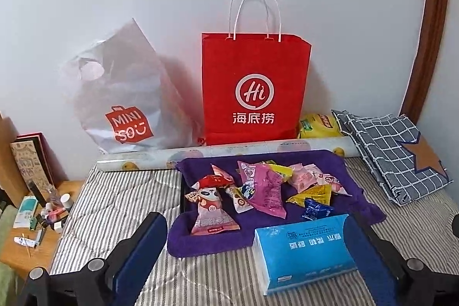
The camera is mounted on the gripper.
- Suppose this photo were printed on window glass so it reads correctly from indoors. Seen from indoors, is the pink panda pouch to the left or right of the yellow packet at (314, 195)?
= left
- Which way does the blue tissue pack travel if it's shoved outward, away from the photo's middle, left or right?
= right
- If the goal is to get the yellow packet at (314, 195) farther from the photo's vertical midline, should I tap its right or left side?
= left
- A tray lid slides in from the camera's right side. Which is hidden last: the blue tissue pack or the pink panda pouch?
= the pink panda pouch
